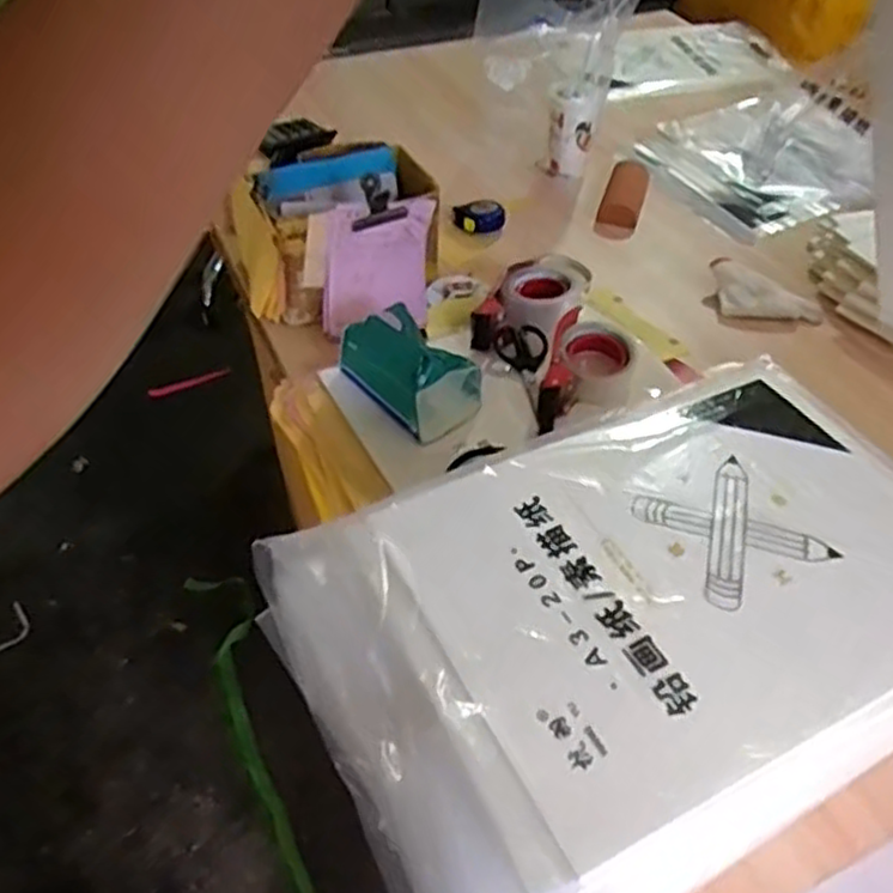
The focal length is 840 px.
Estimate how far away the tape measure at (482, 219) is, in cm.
126.8
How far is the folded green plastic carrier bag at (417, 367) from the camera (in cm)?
95.1
